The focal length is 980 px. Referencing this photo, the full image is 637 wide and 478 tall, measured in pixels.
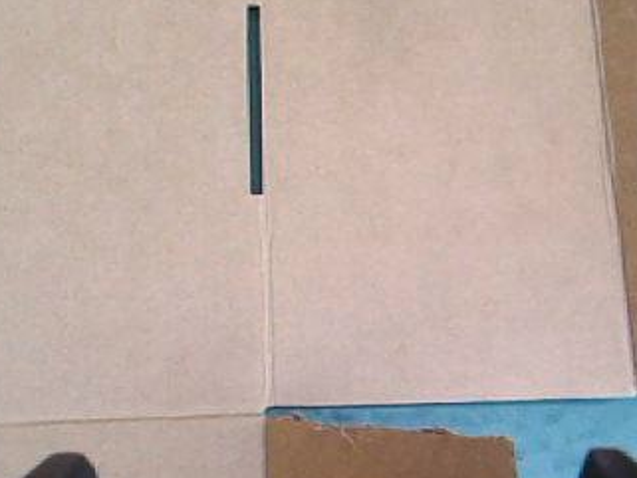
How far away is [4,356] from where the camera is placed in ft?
0.83

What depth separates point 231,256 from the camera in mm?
272

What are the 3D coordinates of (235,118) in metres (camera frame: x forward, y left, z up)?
(0.284, 0.024, 0.035)

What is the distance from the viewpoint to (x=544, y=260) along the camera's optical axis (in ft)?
0.95

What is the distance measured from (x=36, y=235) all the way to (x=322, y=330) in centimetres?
8.1

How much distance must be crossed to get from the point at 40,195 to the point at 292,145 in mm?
72

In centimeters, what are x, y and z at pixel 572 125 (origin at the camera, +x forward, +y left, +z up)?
(30.3, -7.8, 3.5)

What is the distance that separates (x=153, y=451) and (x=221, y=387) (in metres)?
0.02

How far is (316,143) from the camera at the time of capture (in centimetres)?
28.7

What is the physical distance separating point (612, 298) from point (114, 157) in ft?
0.49

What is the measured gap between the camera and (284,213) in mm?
279

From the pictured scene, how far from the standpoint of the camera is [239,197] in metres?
0.28

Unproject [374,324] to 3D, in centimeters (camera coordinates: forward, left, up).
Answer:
(27.5, -1.6, -2.4)

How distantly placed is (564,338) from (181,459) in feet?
0.38

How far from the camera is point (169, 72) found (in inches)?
11.17

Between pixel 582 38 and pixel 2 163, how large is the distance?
180 mm

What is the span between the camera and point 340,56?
0.969ft

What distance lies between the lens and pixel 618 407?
286mm
